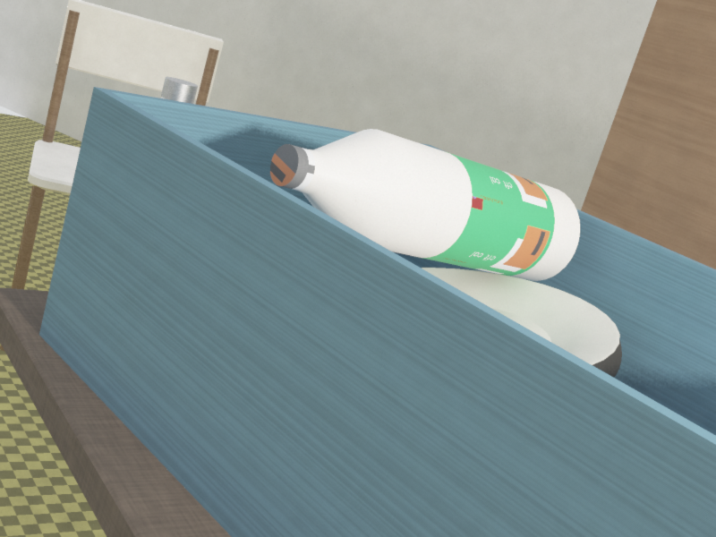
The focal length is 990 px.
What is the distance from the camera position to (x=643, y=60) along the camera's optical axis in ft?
4.11

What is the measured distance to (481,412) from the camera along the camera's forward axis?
0.49 m

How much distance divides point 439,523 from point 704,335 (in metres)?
0.40

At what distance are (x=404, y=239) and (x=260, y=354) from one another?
0.566 feet

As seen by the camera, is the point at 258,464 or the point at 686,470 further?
the point at 258,464

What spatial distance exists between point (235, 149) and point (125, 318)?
0.22 metres

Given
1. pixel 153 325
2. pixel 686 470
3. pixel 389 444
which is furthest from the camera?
pixel 153 325

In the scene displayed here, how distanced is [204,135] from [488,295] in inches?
11.19

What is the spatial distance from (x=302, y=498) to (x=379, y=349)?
112 millimetres

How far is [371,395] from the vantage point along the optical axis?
1.804 feet

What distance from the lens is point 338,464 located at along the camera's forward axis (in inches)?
22.36

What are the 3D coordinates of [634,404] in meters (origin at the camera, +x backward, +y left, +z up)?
(-0.431, -0.121, -0.059)

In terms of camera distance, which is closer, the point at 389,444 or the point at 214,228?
the point at 389,444

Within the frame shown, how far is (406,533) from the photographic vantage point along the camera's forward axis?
0.53m

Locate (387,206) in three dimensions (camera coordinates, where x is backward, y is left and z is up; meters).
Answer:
(-0.714, -0.021, 0.045)

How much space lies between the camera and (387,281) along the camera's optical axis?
543 mm

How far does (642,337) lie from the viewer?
863 mm

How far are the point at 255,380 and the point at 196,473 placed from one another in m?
0.09

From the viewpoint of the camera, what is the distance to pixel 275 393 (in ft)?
2.01

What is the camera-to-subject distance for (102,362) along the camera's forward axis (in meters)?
0.77

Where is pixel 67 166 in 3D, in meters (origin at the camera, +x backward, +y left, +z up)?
(-2.511, 0.739, 0.261)

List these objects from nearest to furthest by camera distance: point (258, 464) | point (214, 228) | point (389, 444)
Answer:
point (389, 444), point (258, 464), point (214, 228)
